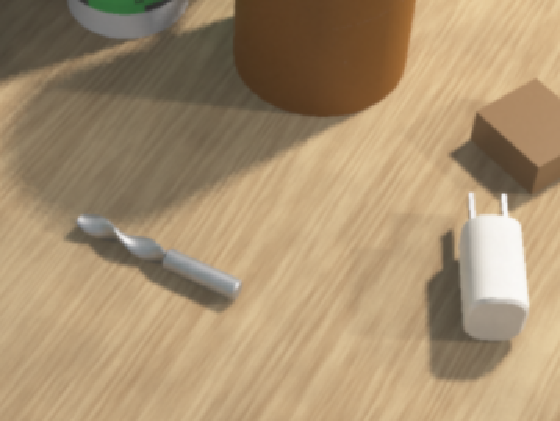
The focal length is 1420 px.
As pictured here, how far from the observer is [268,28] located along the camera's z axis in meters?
0.584

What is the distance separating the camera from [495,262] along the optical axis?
53.5cm

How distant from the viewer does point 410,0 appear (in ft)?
1.930

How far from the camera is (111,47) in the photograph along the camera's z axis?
2.083ft

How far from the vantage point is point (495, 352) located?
0.542 meters

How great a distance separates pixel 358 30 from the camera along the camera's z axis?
57.6cm

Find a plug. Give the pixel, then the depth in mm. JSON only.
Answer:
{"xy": [493, 276], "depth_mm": 531}

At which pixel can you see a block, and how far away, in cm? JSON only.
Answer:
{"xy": [534, 135], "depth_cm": 58.8}

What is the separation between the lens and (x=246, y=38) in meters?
0.602
